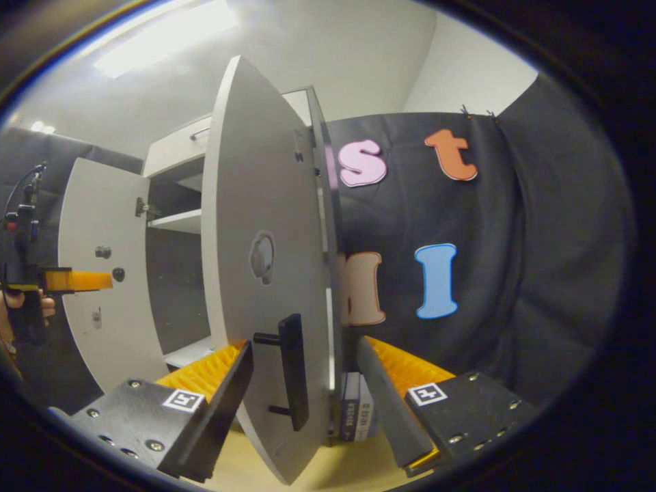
Relative to the camera, the surface at (455, 115) sits at a depth of 718 mm.
The surface at (381, 292) appears at a camera distance of 728 mm.
The z-distance from the camera to the surface at (415, 227) is 721 mm.
The surface at (142, 333) is at a depth of 365 mm.
The distance from the camera to the surface at (389, 136) is 784 mm.
The depth at the surface at (215, 398) is 64 mm.
From the look of it, the surface at (184, 339) is 531 mm from the camera.
The estimated distance from the surface at (415, 227) to the surface at (215, 398) is 761 mm.
